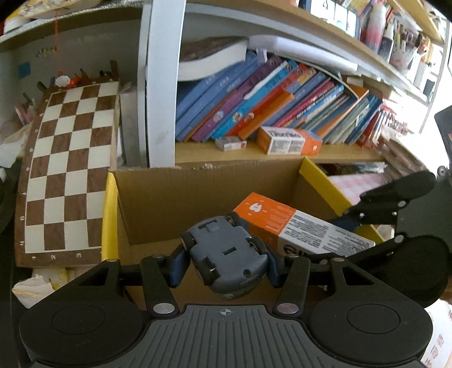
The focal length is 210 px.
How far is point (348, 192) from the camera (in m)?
0.438
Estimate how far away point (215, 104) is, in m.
0.365
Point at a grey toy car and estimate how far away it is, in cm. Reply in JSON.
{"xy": [229, 260], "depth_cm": 11.3}
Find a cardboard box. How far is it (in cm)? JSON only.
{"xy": [149, 205], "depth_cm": 22.0}
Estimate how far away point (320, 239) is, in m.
0.173
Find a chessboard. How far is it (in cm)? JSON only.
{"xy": [69, 156], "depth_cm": 20.9}
